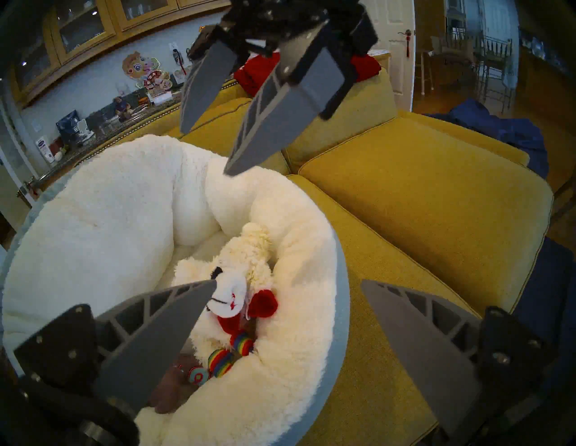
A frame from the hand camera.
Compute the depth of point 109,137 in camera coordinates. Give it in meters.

Close to 1.05 meters.

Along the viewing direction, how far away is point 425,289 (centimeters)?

The depth is 38 centimeters.

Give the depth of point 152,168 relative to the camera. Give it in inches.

Roughly 12 inches from the viewpoint.

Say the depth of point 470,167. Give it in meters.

0.57 meters or so.

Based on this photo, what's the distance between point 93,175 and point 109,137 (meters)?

Around 1.17 meters, point to point.

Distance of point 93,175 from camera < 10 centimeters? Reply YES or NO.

NO.

